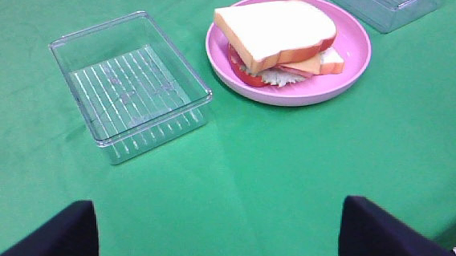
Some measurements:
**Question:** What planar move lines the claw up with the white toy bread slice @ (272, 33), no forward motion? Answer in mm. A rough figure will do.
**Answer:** right by 73mm, up by 3mm

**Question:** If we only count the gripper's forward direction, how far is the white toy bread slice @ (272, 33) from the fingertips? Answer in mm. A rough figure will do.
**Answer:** 382mm

